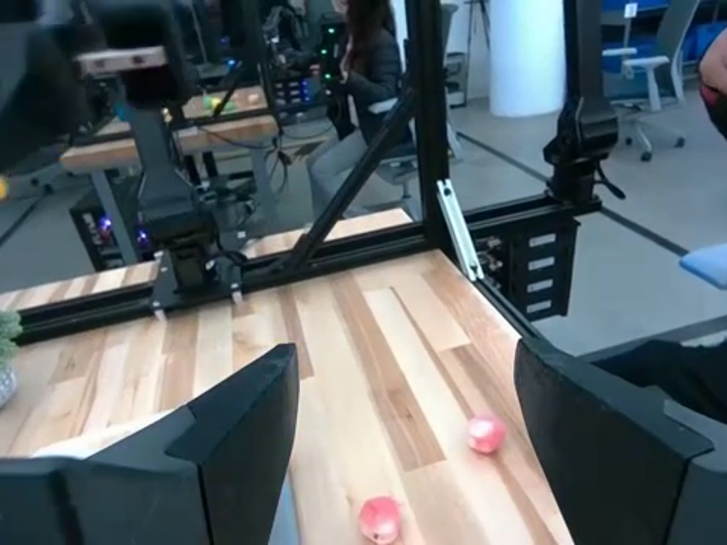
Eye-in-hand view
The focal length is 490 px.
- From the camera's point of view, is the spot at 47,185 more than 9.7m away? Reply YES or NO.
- NO
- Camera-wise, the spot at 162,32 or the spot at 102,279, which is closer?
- the spot at 162,32
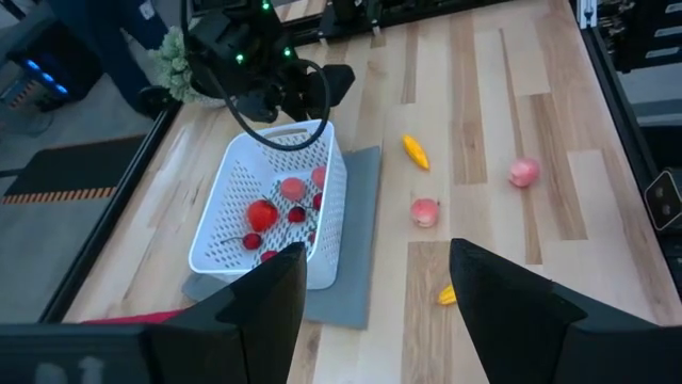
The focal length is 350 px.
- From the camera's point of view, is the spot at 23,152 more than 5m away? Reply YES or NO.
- NO
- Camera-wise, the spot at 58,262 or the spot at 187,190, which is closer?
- the spot at 187,190
